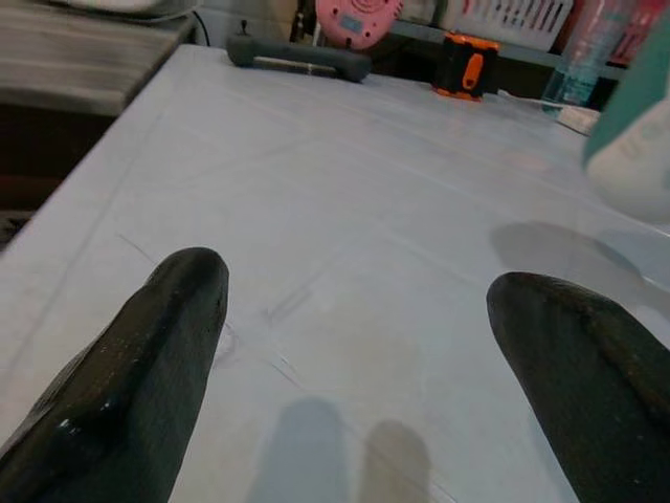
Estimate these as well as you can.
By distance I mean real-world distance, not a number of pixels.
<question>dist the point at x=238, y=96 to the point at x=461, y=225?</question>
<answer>Going straight from the point at x=238, y=96 to the point at x=461, y=225 covers 29.4 cm.</answer>
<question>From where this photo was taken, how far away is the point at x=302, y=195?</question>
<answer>The camera depth at the point at x=302, y=195 is 27.4 cm.</answer>
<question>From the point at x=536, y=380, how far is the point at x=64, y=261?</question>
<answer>The Euclidean distance from the point at x=536, y=380 to the point at x=64, y=261 measures 18.4 cm.</answer>
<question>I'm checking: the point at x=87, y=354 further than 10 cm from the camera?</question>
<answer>No</answer>
